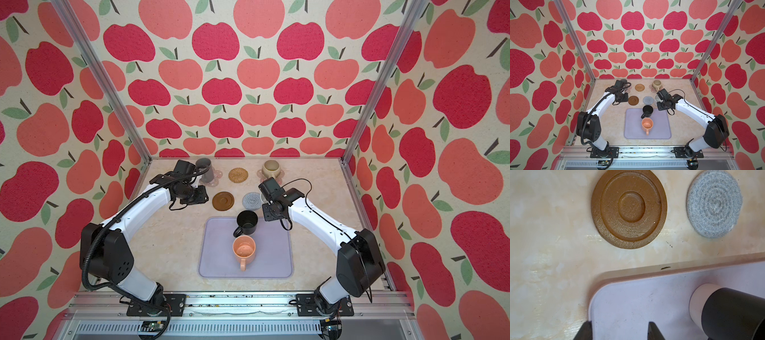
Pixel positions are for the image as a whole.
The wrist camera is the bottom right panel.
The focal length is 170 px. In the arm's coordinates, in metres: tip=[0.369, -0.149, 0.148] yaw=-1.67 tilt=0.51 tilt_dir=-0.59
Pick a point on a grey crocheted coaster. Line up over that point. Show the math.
Grey crocheted coaster: pixel (714, 203)
Spot straight below the gripper: (592, 272)
Offset right in the picture ~ 0.196 m
Offset up in the picture ~ 0.095 m
Picture right, in the arm's axes = (cos(yaw), sin(yaw)) = (cos(-1.67), sin(-1.67)) = (-0.099, -0.995)
Picture up, in the arm's axes = (-sin(yaw), cos(yaw)) = (0.995, -0.099)
Move = offset right * picture right + offset up * picture up = 0.196 * (-0.099, -0.995) + 0.095 * (0.995, -0.099) = (0.075, -0.204) m
New position = tip + move = (0.369, -0.149) + (0.075, -0.204) = (0.444, -0.353) m
Distance to move = sqrt(0.075**2 + (-0.204)**2) = 0.217 m
Lined up before moving (within 0.02 m)? 0.217 >= 0.02, so no
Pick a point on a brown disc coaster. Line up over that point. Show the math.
Brown disc coaster: pixel (629, 205)
Spot straight below the gripper: (592, 272)
Offset right in the picture ~ 0.051 m
Offset up in the picture ~ 0.086 m
Picture right, in the arm's axes = (cos(yaw), sin(yaw)) = (cos(-1.67), sin(-1.67)) = (-0.099, -0.995)
Picture up, in the arm's axes = (-sin(yaw), cos(yaw)) = (0.995, -0.099)
Move = offset right * picture right + offset up * picture up = 0.051 * (-0.099, -0.995) + 0.086 * (0.995, -0.099) = (0.081, -0.059) m
New position = tip + move = (0.369, -0.149) + (0.081, -0.059) = (0.450, -0.208) m
Distance to move = sqrt(0.081**2 + (-0.059)**2) = 0.100 m
Lined up before moving (within 0.02 m)? 0.100 >= 0.02, so no
